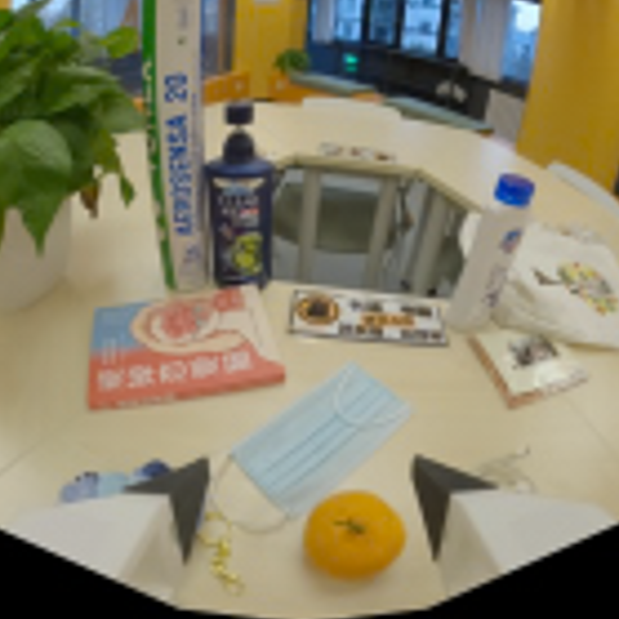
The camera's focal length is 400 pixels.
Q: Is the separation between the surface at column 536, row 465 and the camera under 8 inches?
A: no
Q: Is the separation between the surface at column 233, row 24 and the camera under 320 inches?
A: yes
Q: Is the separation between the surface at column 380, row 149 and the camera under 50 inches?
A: yes
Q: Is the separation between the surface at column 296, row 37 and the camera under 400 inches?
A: yes
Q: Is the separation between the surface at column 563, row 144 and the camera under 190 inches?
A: yes
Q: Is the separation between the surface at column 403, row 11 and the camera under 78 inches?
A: no
